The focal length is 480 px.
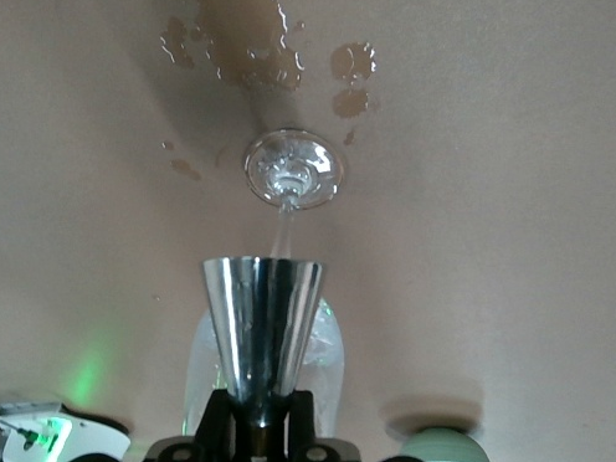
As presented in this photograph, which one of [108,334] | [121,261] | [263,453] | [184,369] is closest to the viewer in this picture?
[263,453]

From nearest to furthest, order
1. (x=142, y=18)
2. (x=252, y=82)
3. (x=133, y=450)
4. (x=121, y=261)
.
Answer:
(x=142, y=18) < (x=252, y=82) < (x=121, y=261) < (x=133, y=450)

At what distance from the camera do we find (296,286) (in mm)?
137

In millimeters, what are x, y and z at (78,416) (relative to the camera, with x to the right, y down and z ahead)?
(-367, 297, 740)

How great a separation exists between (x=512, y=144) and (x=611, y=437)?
545mm

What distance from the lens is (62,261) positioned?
432 mm

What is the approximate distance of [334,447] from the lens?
0.399 ft

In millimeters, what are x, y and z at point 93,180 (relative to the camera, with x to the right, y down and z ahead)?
(-159, -37, 353)

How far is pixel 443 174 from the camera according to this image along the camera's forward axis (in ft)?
1.070

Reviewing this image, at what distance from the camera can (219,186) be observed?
0.349 meters

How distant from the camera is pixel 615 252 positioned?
371mm

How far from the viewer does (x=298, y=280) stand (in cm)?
13.8

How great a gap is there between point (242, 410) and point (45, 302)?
0.436 m

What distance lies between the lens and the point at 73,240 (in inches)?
16.03

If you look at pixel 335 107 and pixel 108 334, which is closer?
pixel 335 107

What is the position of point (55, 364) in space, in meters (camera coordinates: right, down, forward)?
(-0.331, 0.175, 0.607)

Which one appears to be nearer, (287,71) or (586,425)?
(287,71)

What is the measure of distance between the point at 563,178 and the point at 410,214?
101mm

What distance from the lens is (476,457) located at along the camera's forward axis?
2.037ft

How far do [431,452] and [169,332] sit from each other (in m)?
0.379

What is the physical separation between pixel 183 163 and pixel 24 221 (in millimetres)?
166

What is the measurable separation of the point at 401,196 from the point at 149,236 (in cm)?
20.7

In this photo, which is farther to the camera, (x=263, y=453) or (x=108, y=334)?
(x=108, y=334)
